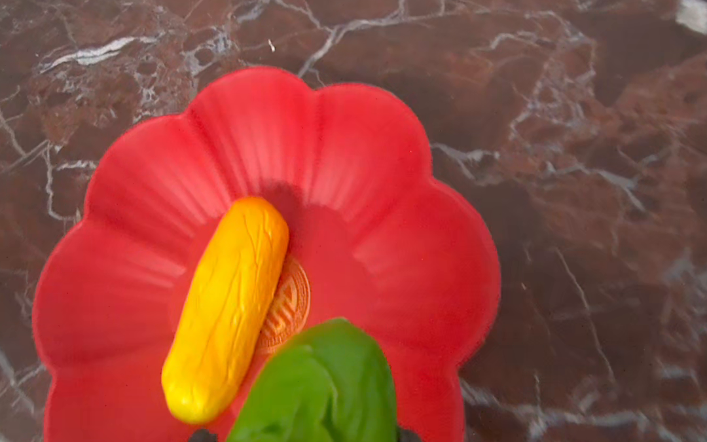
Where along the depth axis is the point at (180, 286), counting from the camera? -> 28.7 centimetres
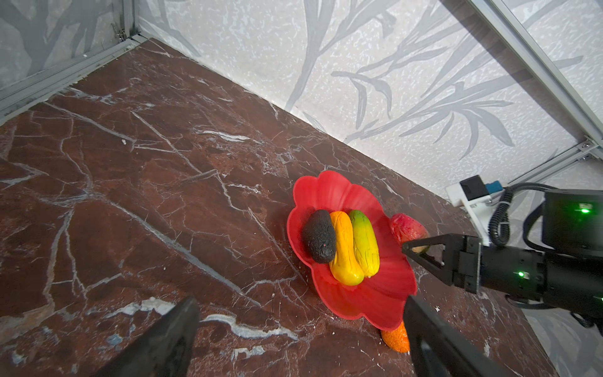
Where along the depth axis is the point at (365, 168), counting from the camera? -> 61.2 centimetres
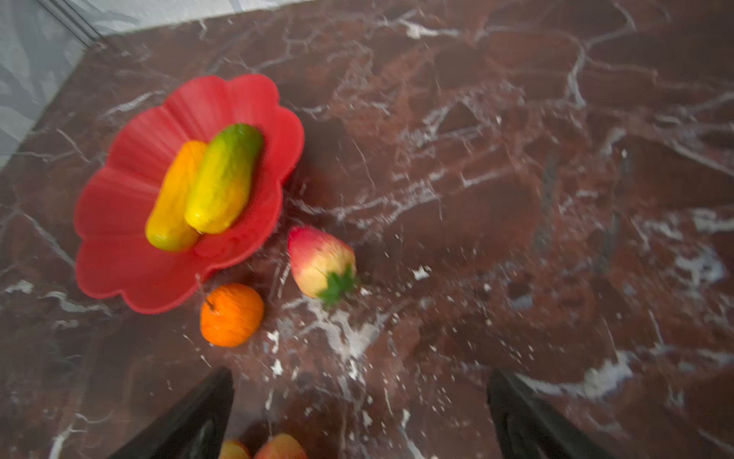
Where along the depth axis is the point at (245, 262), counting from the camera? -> 26.5 centimetres
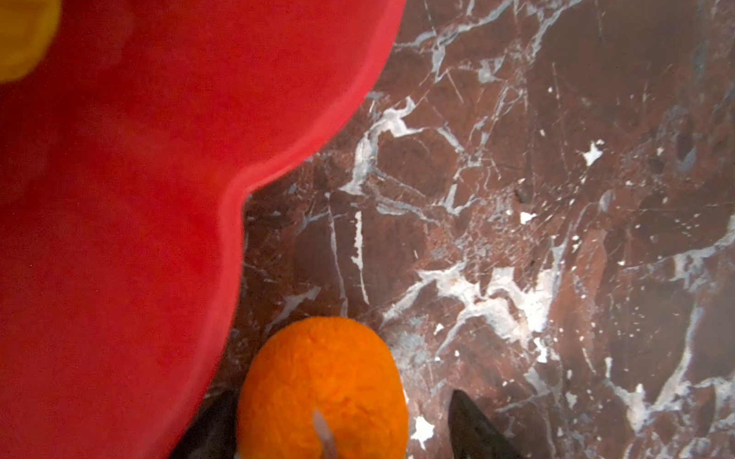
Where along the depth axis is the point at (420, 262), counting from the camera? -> 12.2 centimetres
